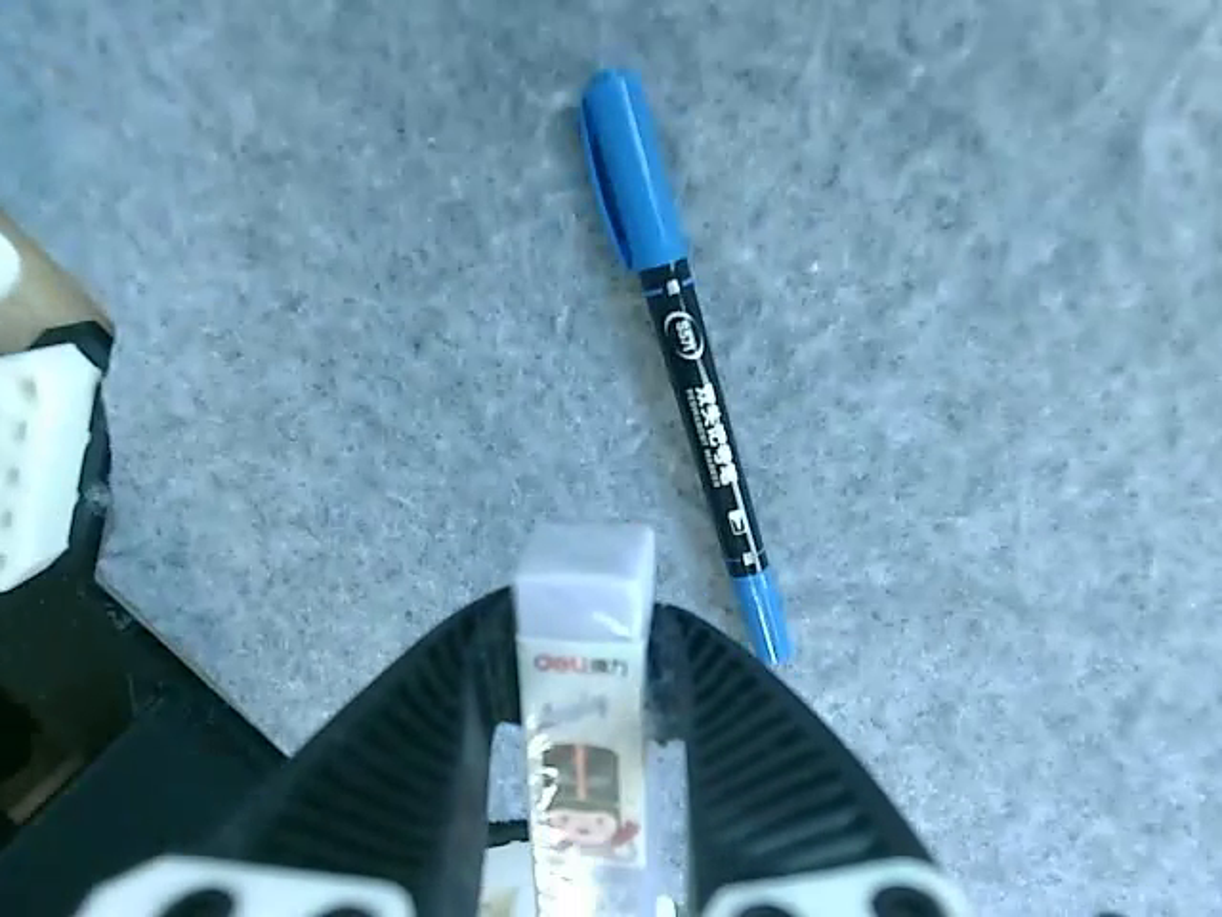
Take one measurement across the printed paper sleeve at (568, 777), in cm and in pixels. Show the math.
True size: about 1.6 cm
Edges: (528, 779), (644, 775)
Size in the image = sqrt((644 - 528)^2 + (779 - 775)^2) = 116 px
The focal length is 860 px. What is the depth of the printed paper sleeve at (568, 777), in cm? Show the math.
Distance from the camera = focal length * true size / size in the image = 860 * 1.6 / 116 = 11.9 cm
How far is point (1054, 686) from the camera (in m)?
0.221
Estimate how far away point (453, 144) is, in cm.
18.7
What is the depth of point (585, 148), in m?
0.186
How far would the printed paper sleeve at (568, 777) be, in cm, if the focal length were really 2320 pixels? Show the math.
Distance from the camera = focal length * true size / size in the image = 2320 * 1.6 / 116 = 32.0 cm
